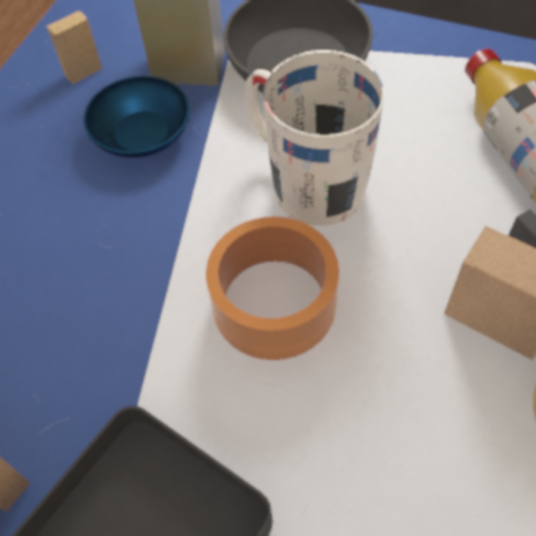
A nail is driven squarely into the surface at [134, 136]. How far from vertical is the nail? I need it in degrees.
around 0 deg

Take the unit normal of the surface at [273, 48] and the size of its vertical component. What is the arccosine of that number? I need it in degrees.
around 0 deg

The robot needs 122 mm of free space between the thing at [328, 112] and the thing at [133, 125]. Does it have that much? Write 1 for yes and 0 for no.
0

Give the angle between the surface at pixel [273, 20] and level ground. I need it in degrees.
around 55 deg

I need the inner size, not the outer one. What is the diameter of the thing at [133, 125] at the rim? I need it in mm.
around 89 mm

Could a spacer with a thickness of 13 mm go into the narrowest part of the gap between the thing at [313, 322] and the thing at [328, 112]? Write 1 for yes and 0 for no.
1

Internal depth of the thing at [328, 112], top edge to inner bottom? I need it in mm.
around 108 mm

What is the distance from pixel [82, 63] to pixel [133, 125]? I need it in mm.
around 86 mm

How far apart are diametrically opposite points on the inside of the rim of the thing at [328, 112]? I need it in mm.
around 83 mm

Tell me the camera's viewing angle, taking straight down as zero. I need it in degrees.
around 32 deg

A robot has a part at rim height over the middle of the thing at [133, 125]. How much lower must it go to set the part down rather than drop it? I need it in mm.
around 22 mm

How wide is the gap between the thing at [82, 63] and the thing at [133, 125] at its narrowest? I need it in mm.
around 48 mm

